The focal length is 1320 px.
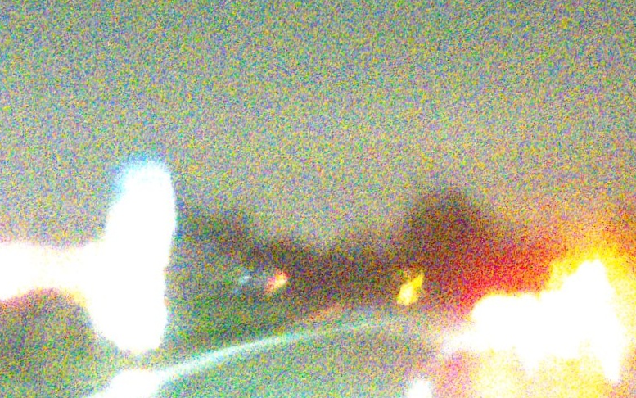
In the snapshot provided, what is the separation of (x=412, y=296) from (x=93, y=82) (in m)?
28.0

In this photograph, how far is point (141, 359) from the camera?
22862mm

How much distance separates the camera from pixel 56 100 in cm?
2817

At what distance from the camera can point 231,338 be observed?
83.2ft

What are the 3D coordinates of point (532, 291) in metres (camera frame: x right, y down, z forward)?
(4.02, 1.65, 24.62)

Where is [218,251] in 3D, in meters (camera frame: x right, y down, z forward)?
(-2.13, 1.05, 28.25)

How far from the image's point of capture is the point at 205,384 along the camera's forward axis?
25.4m

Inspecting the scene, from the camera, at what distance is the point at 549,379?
24182 millimetres

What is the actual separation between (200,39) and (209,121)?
1708 mm

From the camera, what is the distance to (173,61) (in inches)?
1108

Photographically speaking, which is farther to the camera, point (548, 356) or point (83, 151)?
point (83, 151)

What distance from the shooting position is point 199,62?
25459 mm

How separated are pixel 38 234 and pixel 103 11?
465 centimetres

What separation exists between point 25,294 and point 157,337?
2576 millimetres

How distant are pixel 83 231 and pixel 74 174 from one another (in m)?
1.13

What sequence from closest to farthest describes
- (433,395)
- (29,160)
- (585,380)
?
(433,395), (585,380), (29,160)

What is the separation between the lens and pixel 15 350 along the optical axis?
24.8 meters

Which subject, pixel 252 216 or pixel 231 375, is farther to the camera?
pixel 252 216

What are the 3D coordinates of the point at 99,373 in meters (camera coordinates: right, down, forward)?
(-3.37, 2.57, 20.33)

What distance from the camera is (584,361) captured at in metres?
24.2

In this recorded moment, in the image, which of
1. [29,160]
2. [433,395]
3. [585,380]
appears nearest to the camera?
[433,395]

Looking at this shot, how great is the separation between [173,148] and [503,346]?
8.43 m
